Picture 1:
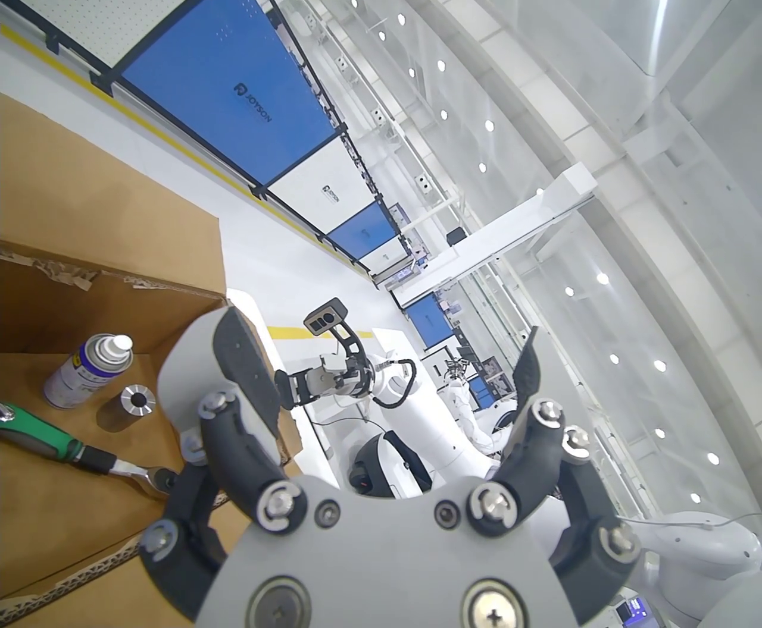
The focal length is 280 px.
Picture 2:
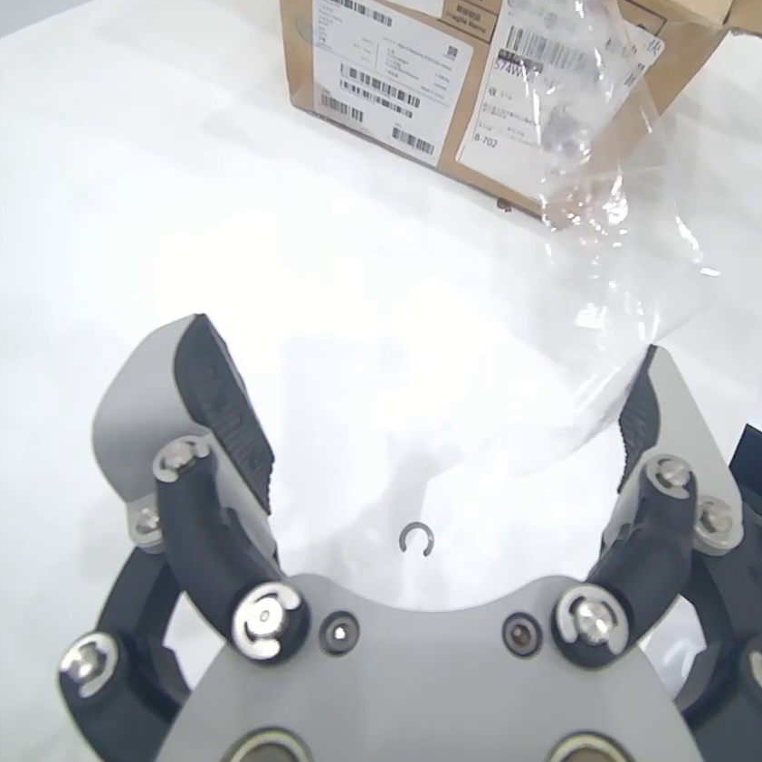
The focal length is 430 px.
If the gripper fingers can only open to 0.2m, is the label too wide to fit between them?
No.
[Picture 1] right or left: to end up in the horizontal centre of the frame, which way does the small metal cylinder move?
right
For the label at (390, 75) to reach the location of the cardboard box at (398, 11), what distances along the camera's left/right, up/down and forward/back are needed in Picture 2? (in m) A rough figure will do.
0.01 to the right, 0.02 up, 0.04 back
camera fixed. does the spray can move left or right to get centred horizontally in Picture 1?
right
